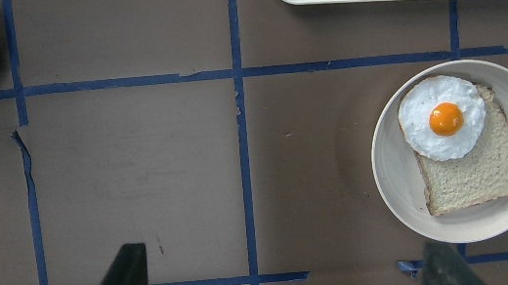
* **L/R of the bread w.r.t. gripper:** Right
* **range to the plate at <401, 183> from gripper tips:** 14.8 in
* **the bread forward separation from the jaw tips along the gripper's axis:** 12.8 in
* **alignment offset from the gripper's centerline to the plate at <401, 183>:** Right 6.1 in and down 3.2 in
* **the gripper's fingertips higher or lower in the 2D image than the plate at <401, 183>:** Lower
